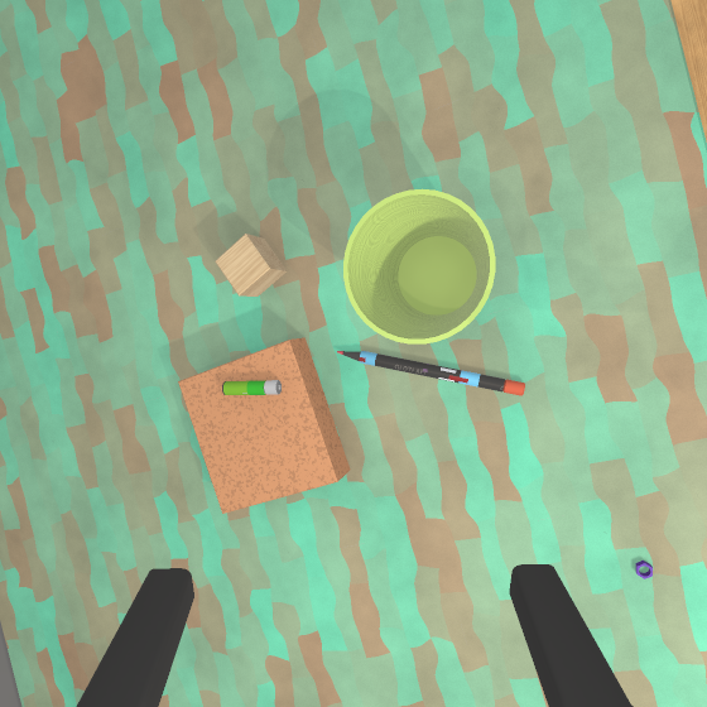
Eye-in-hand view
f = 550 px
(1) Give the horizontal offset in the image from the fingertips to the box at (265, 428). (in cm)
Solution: Best guess: 6.3 centimeters to the left.
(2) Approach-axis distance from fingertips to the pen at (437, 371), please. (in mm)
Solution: Still 271 millimeters.
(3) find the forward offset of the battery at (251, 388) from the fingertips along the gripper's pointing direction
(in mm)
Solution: 274 millimeters more.
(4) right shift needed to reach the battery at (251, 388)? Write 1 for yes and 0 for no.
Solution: 0
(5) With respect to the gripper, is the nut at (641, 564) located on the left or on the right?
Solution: Right, judging by the image.
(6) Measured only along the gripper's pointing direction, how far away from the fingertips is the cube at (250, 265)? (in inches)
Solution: Roughly 12.3 inches.
